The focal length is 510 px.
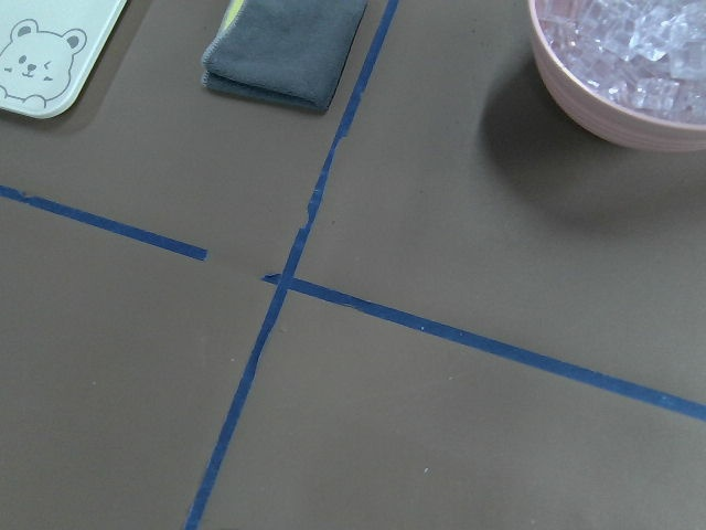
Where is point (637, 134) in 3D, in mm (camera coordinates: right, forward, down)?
(179, 322, -82)

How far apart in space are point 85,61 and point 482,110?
373mm

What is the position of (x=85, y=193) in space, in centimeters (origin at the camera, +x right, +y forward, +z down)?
(-23.7, 45.0, -6.1)

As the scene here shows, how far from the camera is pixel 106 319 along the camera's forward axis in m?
0.414

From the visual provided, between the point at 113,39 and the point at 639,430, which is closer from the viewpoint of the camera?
the point at 639,430

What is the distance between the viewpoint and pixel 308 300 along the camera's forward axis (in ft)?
1.283

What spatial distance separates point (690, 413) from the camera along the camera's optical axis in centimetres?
33.1

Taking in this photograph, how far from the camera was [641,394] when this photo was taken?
0.339 meters

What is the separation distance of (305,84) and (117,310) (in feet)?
0.795

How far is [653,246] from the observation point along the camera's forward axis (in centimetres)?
36.2

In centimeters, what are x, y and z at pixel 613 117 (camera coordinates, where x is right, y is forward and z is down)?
(16.0, 31.5, -9.0)

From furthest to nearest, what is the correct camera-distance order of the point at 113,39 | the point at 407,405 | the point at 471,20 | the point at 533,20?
the point at 113,39 > the point at 471,20 > the point at 407,405 > the point at 533,20

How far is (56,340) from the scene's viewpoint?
1.364ft

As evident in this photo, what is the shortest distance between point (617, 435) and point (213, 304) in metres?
0.303

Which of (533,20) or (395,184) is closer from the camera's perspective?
(533,20)

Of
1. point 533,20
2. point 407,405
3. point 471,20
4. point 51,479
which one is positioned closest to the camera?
point 533,20

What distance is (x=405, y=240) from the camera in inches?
15.43

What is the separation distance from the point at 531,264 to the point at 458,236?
2.21 inches

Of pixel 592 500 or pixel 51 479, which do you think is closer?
pixel 592 500

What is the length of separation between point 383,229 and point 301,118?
12.4 cm

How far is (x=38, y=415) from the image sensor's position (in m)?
0.401

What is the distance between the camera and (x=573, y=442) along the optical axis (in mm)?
337

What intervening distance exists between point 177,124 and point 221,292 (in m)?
0.163
